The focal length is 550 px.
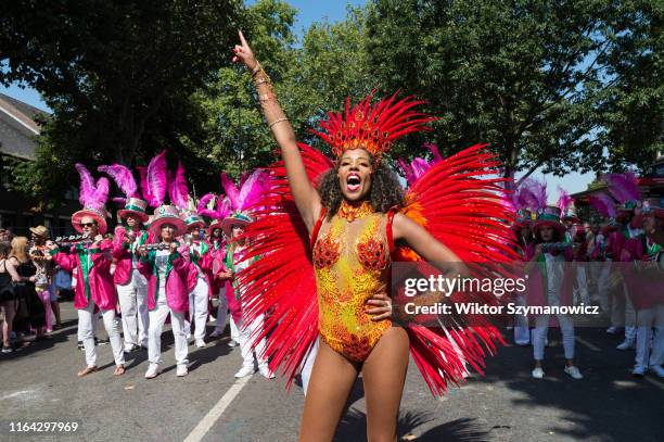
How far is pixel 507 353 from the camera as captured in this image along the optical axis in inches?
289

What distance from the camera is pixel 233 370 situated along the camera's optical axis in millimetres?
6598

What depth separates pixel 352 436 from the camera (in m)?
4.25

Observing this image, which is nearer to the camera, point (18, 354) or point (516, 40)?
point (18, 354)

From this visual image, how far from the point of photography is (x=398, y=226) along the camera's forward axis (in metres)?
2.71

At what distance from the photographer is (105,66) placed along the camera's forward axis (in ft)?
50.6

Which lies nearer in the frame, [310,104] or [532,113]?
[532,113]

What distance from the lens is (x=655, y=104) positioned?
1405cm

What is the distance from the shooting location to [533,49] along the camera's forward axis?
550 inches

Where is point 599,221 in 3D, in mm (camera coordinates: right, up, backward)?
(6193, 0, -12641)

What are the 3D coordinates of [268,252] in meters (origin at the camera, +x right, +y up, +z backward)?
(-0.40, -0.20, -3.43)

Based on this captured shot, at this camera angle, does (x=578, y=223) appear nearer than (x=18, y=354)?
No

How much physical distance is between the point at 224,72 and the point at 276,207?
26272 mm

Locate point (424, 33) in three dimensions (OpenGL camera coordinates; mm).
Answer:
(2565, 5190, -15094)

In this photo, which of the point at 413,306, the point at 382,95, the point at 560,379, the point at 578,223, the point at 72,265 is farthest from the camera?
the point at 382,95

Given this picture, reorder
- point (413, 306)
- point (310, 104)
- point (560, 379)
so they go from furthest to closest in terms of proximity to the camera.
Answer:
point (310, 104) → point (560, 379) → point (413, 306)

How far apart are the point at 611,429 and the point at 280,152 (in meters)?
3.47

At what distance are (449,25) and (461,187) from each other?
12.5 m

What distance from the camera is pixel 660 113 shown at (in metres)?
14.2

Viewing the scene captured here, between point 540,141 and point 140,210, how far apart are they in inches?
517

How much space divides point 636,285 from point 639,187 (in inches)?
148

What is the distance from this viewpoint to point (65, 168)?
2186cm

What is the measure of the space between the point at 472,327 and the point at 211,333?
7024 mm
